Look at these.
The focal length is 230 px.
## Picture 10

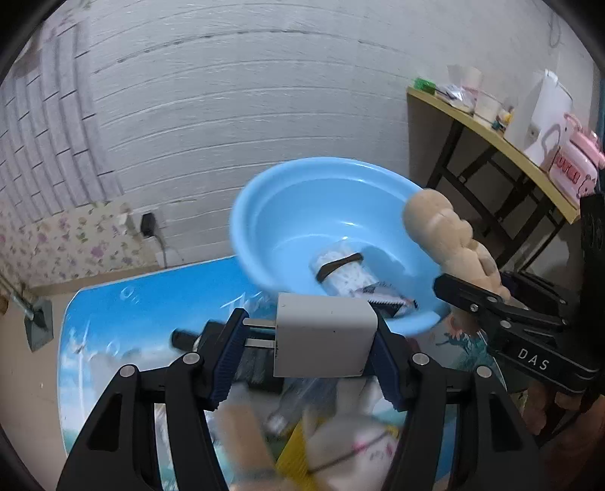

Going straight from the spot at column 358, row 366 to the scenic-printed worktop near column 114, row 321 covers 293 millimetres.
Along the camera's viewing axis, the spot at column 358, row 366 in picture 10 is 104 millimetres out.
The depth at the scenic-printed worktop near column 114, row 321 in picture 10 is 213 millimetres.
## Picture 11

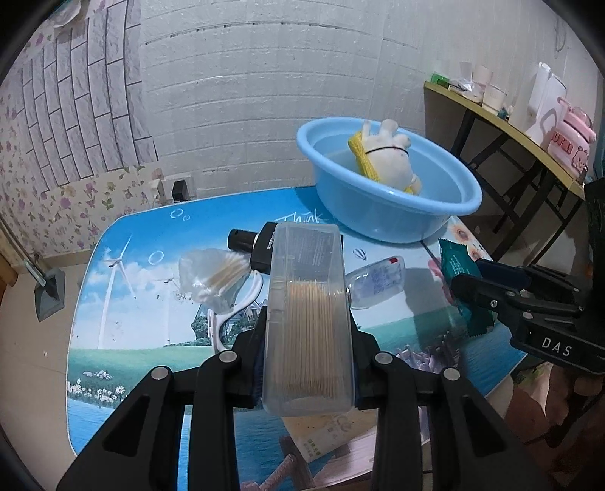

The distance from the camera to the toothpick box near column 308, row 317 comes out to 86 millimetres.
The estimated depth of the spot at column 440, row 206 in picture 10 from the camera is 148 millimetres.
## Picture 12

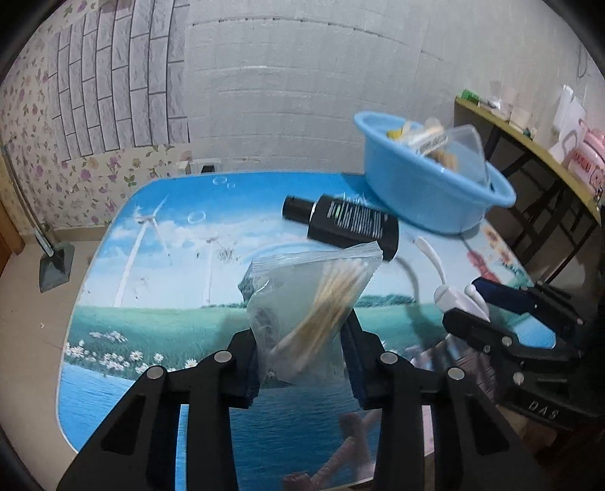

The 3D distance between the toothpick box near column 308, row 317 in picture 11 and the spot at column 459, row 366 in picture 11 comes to 197 millimetres.
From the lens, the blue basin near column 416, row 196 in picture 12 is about 233 millimetres away.
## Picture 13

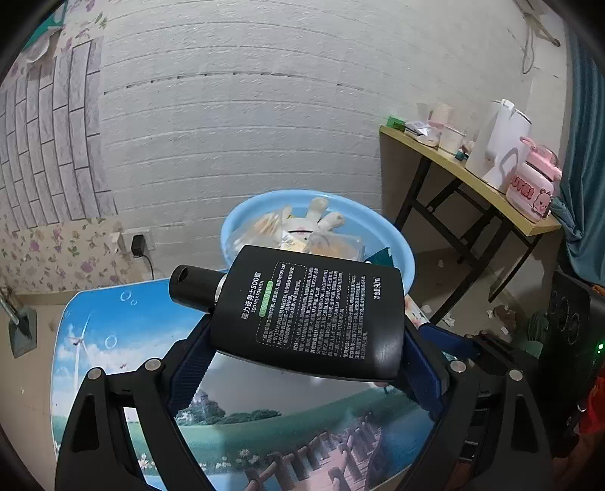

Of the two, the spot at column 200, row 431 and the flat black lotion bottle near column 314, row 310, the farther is the spot at column 200, row 431.
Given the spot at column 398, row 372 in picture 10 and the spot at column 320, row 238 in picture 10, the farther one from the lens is the spot at column 320, row 238 in picture 10.
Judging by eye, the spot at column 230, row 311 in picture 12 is 165 millimetres from the camera.
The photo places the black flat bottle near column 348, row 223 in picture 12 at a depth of 217 millimetres.
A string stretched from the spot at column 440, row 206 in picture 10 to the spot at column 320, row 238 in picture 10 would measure 196 millimetres.
